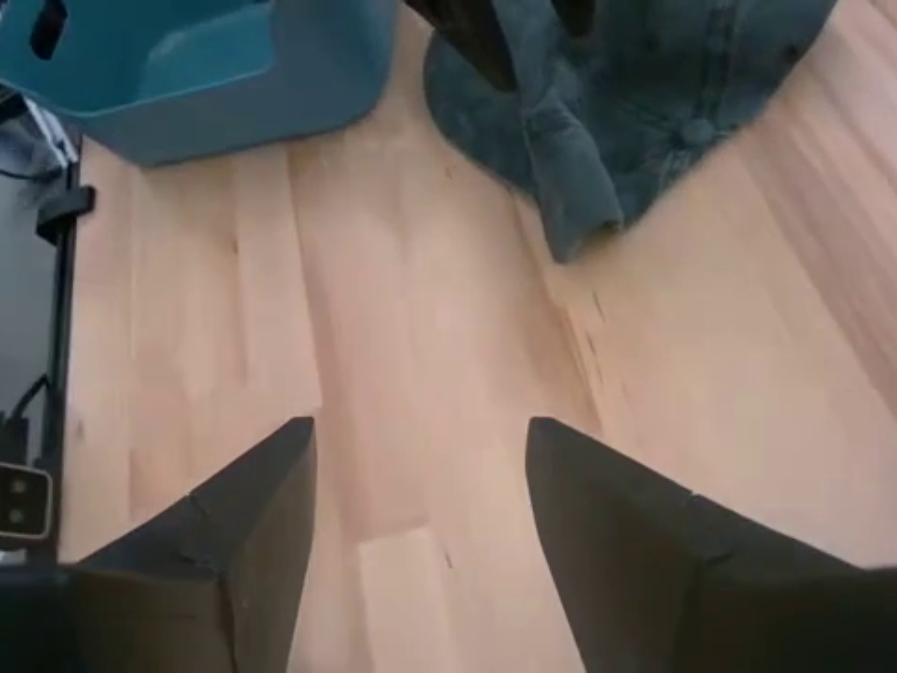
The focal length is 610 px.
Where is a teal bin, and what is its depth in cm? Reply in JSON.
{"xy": [236, 81], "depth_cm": 38.1}
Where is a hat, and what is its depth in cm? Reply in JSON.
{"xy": [647, 75], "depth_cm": 33.5}
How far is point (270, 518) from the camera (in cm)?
7.1
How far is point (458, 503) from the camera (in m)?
0.30
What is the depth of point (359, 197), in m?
0.40
